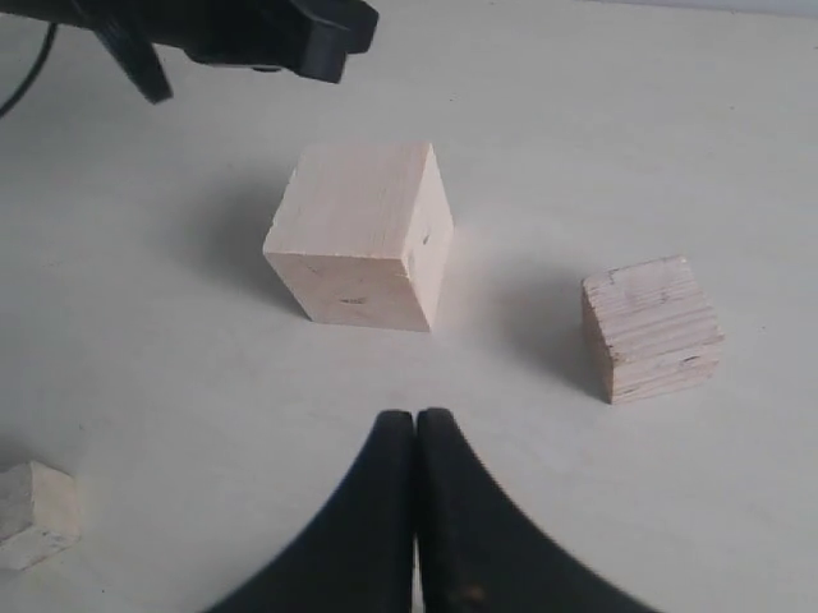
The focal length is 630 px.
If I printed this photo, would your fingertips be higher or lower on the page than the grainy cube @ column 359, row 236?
Lower.

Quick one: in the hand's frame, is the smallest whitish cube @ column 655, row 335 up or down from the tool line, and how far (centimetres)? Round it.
Down 5 centimetres.

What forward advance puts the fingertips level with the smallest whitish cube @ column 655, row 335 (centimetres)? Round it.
Approximately 17 centimetres.

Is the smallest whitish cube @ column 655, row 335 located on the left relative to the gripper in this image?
No.

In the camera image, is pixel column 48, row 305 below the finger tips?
No.

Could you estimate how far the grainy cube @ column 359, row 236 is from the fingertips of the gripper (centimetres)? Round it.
Approximately 21 centimetres.

